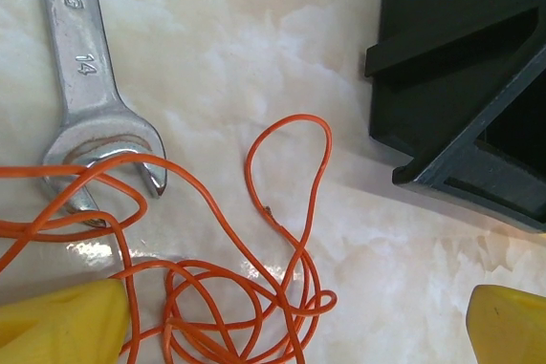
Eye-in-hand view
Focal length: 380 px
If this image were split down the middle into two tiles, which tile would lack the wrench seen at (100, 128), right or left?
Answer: Right
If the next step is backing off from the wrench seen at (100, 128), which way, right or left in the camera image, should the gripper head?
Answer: Right
